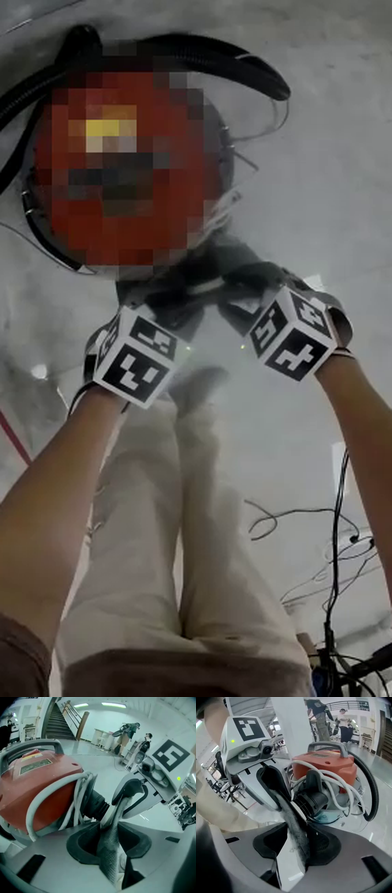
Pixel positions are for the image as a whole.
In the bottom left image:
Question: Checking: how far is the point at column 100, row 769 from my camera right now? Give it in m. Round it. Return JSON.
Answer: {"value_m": 1.15}

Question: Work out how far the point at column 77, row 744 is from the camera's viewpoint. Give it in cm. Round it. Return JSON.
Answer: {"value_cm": 114}

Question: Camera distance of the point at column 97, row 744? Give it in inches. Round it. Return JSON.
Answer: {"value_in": 88}

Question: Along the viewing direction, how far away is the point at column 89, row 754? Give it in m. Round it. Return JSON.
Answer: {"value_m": 0.68}

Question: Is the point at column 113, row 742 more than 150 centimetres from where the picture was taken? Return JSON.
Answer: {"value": true}

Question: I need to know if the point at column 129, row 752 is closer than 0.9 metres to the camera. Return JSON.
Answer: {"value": false}

